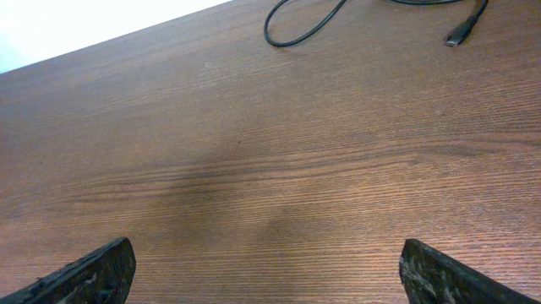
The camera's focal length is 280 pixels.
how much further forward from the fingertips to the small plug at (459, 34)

roughly 10.2 inches

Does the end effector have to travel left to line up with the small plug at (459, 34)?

no

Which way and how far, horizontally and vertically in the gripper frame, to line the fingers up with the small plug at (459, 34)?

8.3 inches right; 2.5 inches up

